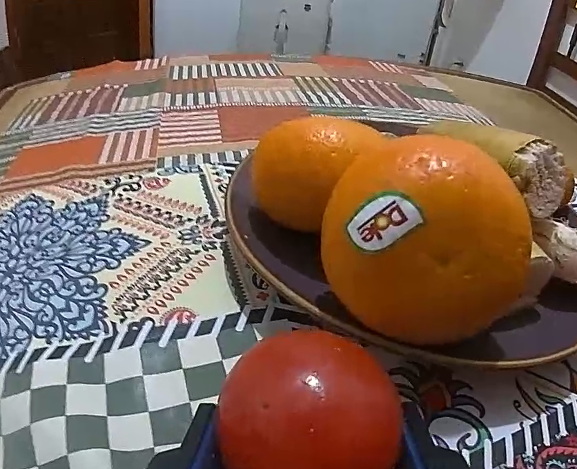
Roughly how far is the dark plate at column 551, row 337 from the red tomato at column 309, row 420 in the actual scene (cm)? Return JSON.
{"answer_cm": 11.0}

what is distance between pixel column 272, row 351 and pixel column 129, row 42
Answer in cm. Return JSON.
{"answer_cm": 264.2}

Which of these is closer to the viewer: the dark plate at column 551, row 337 or pixel column 129, row 42? Return JSON.
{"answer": "dark plate at column 551, row 337"}

Which is the more distant of pixel column 417, row 57 and the red tomato at column 309, row 420? Return JSON.
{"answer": "pixel column 417, row 57"}

Along the viewing direction, how far away is pixel column 310, row 91 (cm)? Return JSON.
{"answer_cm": 94.9}

Distance from camera to pixel column 500, row 75 minus distance to pixel column 414, row 80: what is it (cm)? Return JSON.
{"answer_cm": 54.0}

What's the camera's distance to pixel column 288, row 360 (cm)? Return JSON.
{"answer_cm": 9.4}

Pixel column 414, row 80 to pixel column 310, row 91, how far (cm)? Return JSON.
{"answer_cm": 40.3}

